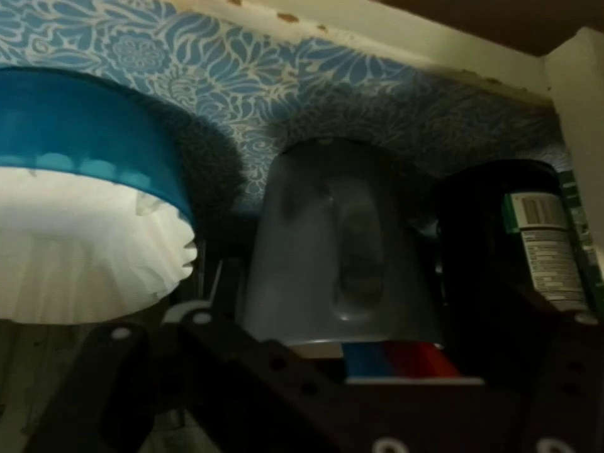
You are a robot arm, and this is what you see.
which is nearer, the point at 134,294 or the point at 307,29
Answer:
the point at 307,29
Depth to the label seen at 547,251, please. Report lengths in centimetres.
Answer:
24.3 cm
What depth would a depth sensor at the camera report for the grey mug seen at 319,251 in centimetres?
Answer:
19.8 cm
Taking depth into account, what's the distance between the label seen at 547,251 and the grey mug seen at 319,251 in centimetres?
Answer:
12.5 cm
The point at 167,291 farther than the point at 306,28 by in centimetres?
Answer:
6.9 cm
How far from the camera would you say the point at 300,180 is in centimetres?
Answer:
22.1 cm
